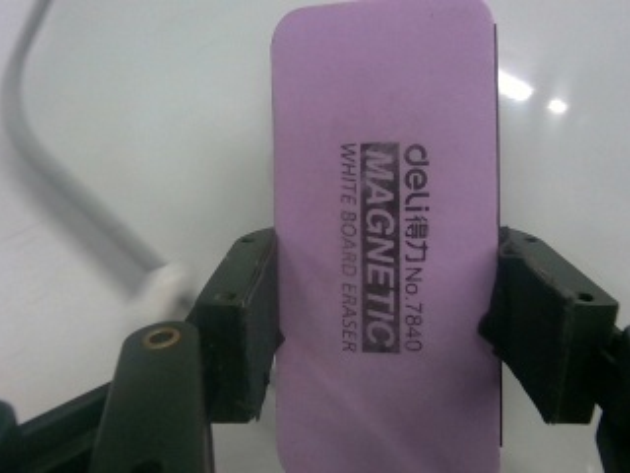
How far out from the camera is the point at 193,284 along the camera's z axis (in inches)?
5.79

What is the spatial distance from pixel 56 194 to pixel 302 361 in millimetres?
165

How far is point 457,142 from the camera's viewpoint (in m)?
0.079

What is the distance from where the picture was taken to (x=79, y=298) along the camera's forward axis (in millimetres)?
171

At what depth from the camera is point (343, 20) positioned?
8.2cm

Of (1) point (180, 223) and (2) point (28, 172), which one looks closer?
(1) point (180, 223)

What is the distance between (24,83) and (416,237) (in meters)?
0.252

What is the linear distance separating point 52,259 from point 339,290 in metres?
0.145

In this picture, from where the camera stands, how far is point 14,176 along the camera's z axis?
7.97 inches

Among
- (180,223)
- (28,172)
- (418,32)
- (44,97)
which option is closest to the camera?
(418,32)

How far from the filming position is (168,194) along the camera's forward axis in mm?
153

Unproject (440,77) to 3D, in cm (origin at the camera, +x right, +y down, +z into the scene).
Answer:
(2.4, -3.0, 7.9)

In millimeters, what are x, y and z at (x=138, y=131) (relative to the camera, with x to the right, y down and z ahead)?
(-63, -38, 159)

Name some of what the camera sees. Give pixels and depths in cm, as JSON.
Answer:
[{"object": "purple whiteboard eraser", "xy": [386, 231], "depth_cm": 8.3}]

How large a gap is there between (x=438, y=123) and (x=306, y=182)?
2.8 cm

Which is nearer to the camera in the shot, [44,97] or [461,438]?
[461,438]

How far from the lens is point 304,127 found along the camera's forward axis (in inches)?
3.36

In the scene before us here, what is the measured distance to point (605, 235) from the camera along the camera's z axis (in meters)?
0.169
